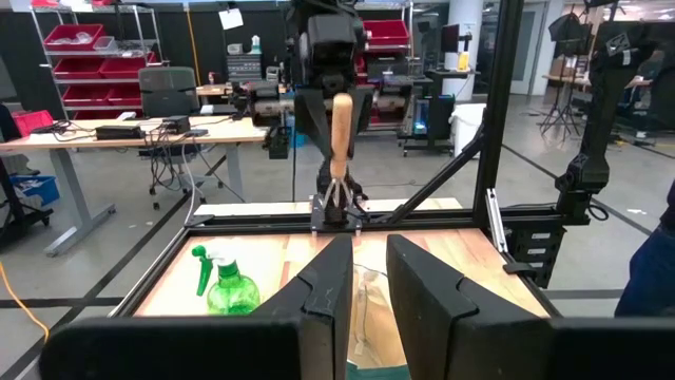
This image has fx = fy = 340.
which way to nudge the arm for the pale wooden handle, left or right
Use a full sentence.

To center on the pale wooden handle, the arm must translate left.

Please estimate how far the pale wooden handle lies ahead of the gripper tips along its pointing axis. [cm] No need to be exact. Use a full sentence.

Looking down the gripper's axis, the fingertips are behind the pale wooden handle by 22 centimeters.

